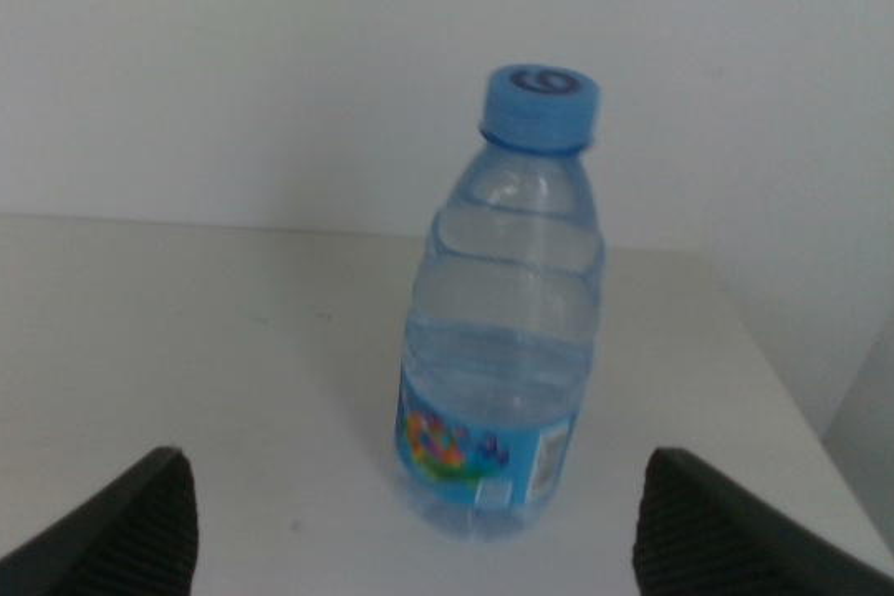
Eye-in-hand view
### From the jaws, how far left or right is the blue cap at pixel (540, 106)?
0.035 m to the right

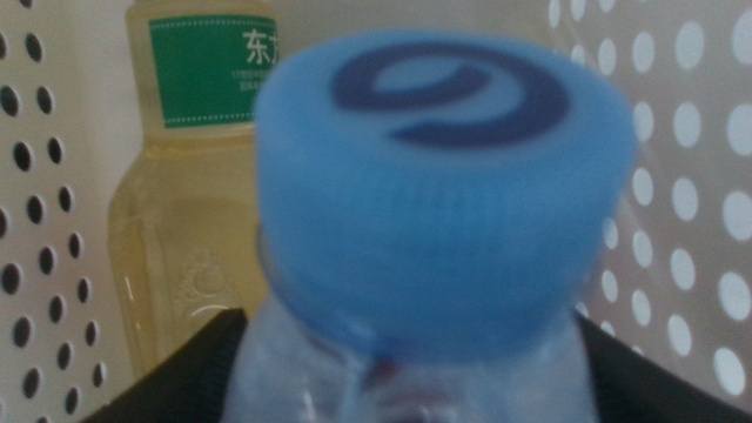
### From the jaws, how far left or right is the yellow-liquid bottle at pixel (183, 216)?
0.076 m to the left

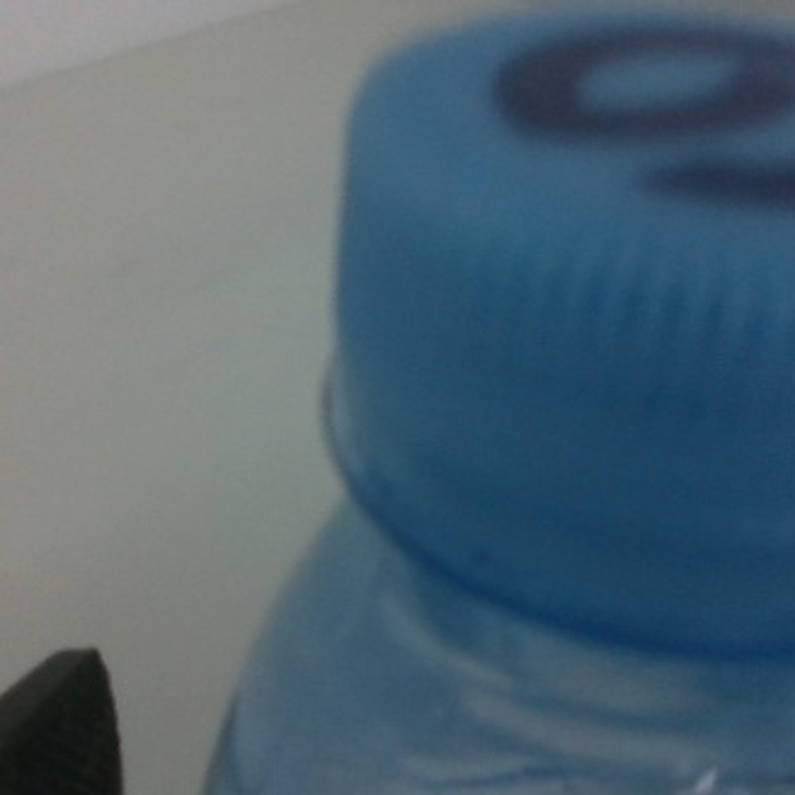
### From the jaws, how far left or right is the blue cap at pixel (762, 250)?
0.117 m to the right

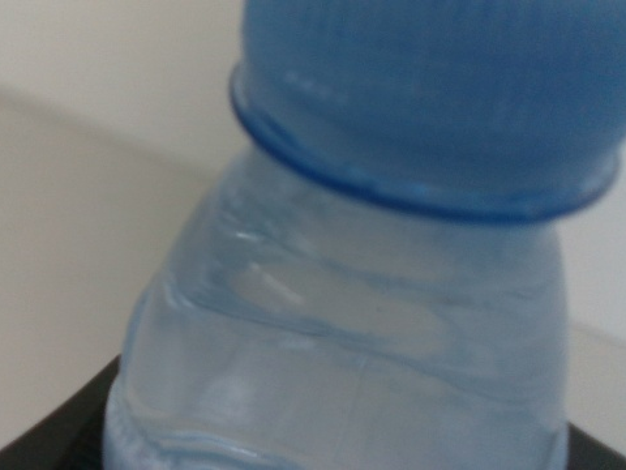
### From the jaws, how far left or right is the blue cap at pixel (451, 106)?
0.096 m to the right

